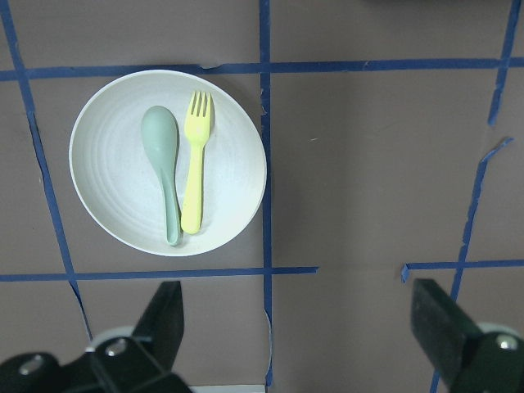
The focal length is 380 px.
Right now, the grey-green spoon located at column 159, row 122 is 27.6cm from the gripper tips.
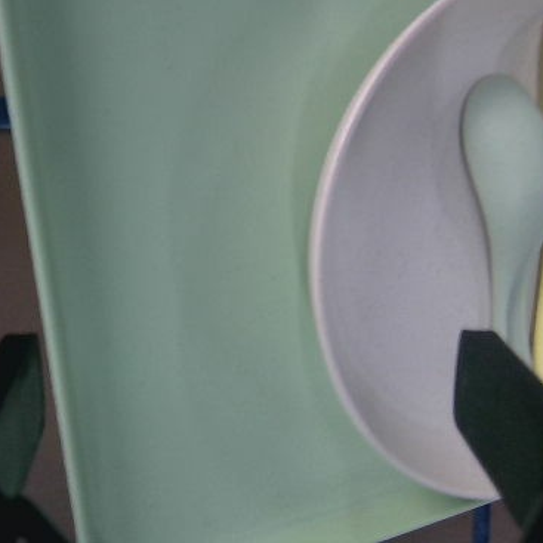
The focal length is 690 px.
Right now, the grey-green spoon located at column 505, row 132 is 13.5cm from the gripper tips.
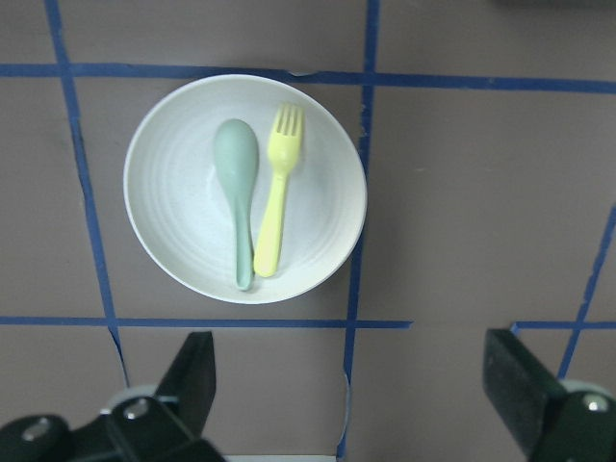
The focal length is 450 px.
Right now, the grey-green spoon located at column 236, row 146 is 24.2cm from the gripper tips.
